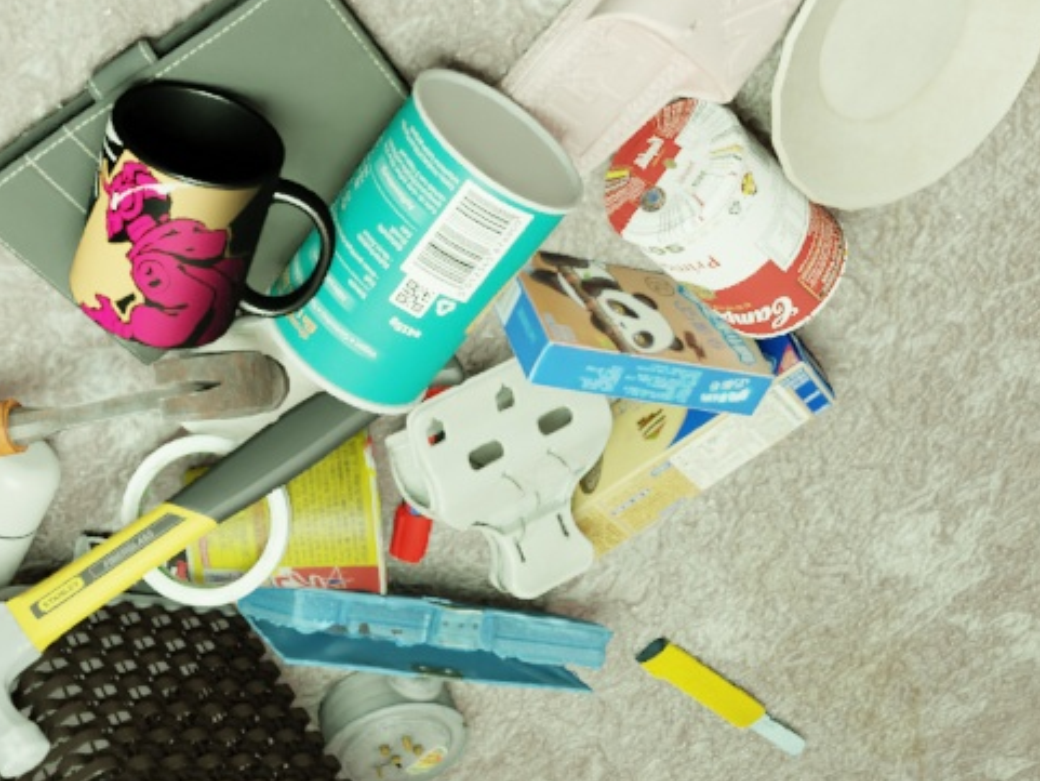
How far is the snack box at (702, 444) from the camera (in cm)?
122.5
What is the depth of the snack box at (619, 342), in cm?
112.4
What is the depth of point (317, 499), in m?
1.104
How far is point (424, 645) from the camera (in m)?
1.235
